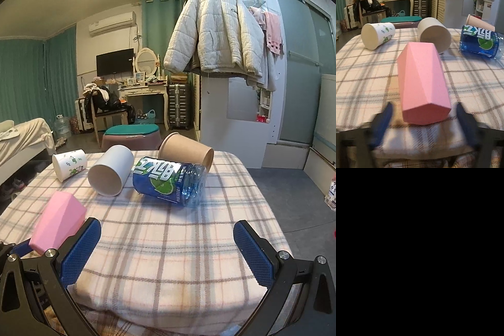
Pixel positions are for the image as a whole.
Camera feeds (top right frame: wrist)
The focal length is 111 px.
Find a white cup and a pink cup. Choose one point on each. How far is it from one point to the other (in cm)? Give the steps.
White cup: at (434, 34), depth ≈ 21.6 cm
Pink cup: at (422, 81), depth ≈ 10.3 cm
Offset in the image plane ≈ 9.3 cm
Depth offset = 21.6 − 10.3 = 11.3 cm
Total distance = √(offset in the image plane² + depth offset²) = √(9.3² + 11.3²) = 14.6 cm
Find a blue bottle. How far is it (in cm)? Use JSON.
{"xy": [481, 43], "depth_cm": 21.2}
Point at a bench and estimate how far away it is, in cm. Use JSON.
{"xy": [353, 78], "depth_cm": 17.9}
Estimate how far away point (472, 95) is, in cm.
15.6
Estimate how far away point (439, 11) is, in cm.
160.7
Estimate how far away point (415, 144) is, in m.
0.104
